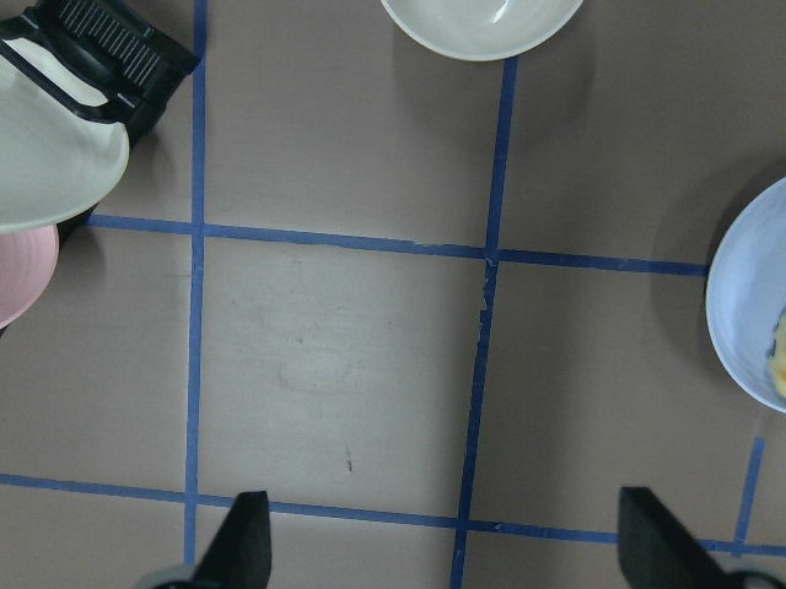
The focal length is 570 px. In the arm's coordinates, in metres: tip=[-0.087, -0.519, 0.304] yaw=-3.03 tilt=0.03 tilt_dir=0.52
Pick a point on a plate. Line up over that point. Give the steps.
Plate: at (62, 160)
Where the gripper would land: (424, 318)
Gap right in the image ≈ -0.261 m
Gap up in the image ≈ 0.129 m
Image right, in the arm's axes = (cos(yaw), sin(yaw)) = (cos(-3.03), sin(-3.03)) = (-0.994, -0.111)
Image up, in the arm's axes = (-sin(yaw), cos(yaw)) = (0.111, -0.994)
Move = gap right × image right + gap up × image up = -0.261 × (-0.994, -0.111) + 0.129 × (0.111, -0.994) = (0.274, -0.099) m
New position = tip + move = (-0.087, -0.519) + (0.274, -0.099) = (0.187, -0.618) m
Distance to move = √(0.274² + (-0.099)²) = 0.291 m
Lined up to begin with (within 0.02 m)? 0.291 ≥ 0.02, so no
